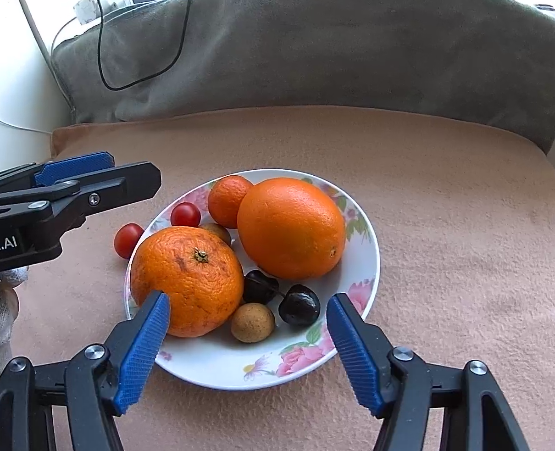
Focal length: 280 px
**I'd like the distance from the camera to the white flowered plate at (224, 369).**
Somewhere near 141 millimeters.

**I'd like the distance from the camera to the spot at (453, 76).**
About 245 millimeters from the camera.

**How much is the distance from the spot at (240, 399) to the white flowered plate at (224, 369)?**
Looks like 28 millimeters.

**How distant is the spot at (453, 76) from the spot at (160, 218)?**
About 345 millimeters apart.

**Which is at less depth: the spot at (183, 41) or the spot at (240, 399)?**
The nearer one is the spot at (240, 399).

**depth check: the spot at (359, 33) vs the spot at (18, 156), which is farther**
It's the spot at (18, 156).

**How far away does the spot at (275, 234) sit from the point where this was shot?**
Looks like 164 millimeters.

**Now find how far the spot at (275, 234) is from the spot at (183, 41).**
roughly 274 millimeters

